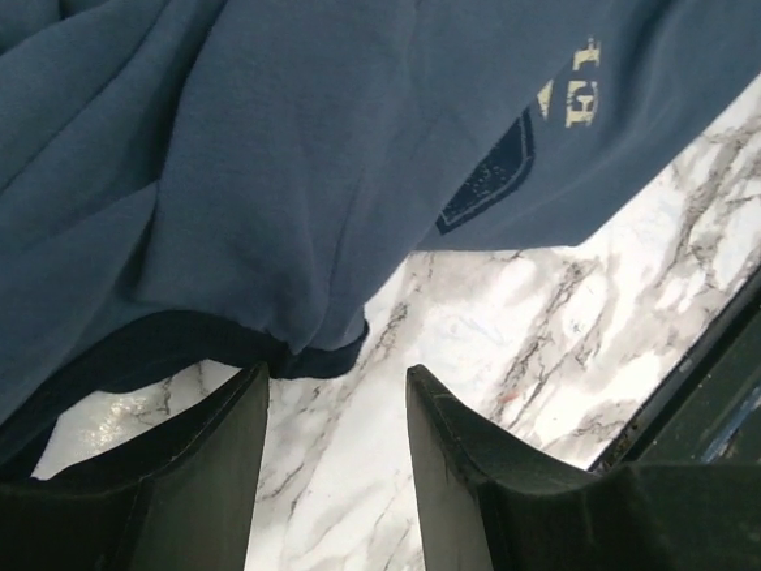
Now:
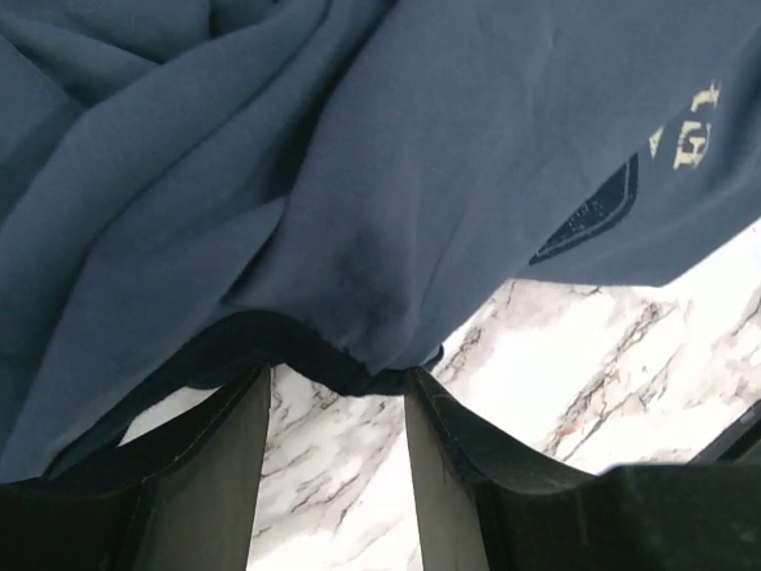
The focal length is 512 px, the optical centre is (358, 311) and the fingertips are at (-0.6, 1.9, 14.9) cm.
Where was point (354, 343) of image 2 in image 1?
[272, 326]
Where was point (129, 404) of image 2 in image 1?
[29, 413]
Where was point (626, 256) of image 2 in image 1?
[536, 217]
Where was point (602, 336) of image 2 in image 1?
[530, 301]
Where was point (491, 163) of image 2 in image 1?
[379, 133]
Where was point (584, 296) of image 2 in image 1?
[505, 262]
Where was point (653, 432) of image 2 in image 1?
[594, 389]
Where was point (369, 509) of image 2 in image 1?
[319, 497]
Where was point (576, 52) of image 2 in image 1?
[444, 17]
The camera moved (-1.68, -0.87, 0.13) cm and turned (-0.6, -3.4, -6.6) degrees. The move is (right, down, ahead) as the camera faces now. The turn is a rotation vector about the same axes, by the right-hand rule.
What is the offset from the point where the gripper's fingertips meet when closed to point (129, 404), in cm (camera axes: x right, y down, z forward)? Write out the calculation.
Match in image 1: (29, 413)
Lens distortion: small
Without the rotation = (29, 413) rotated by (0.6, 3.4, 6.6) degrees = (62, 369)
Shift in x = 62 − 129 = -67 px
Pixels from centre = 62 − 358 = -296 px
Depth = (focal length × move right − pixels from centre × move ahead) ÷ shift = (512 × (-1.68) − (-296) × 0.13) ÷ (-67) = (-860.16 − (-38.48)) ÷ (-67) = -821.68 ÷ (-67) = 12.3 cm
Right of the camera = (x − centre x) × depth ÷ focal length = (129 − 358) × 12.3 ÷ 512 = -5.5 cm
Down from the camera = (y − centre y) × depth ÷ focal length = (404 − 311) × 12.3 ÷ 512 = 2.2 cm
Offset = (right, down, depth) − fingertips = (-5.5, 2.2, 12.3) − (-0.6, 1.9, 14.9) = (-4.9, 0.3, -2.6) cm
Would closing now pinch that exact spot? maybe
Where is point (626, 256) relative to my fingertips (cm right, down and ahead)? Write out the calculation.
Match in image 1: (536, 217)
Lens distortion: small
Without the rotation = (536, 217) rotated by (0.6, 3.4, 6.6) degrees = (581, 233)
Shift in x = 581 − 626 = -45 px
Pixels from centre = 581 − 358 = 223 px
Depth = (focal length × move right − pixels from centre × move ahead) ÷ shift = (512 × (-1.68) − 223 × 0.13) ÷ (-45) = (-860.16 − 28.99) ÷ (-45) = -889.15 ÷ (-45) = 19.8 cm
Right of the camera = (x − centre x) × depth ÷ focal length = (626 − 358) × 19.8 ÷ 512 = 10.4 cm
Down from the camera = (y − centre y) × depth ÷ focal length = (256 − 311) × 19.8 ÷ 512 = -2.1 cm
Offset = (right, down, depth) − fingertips = (10.4, -2.1, 19.8) − (-0.6, 1.9, 14.9) = (11.0, -4.0, 4.9) cm
Would closing now pinch that exact spot? no
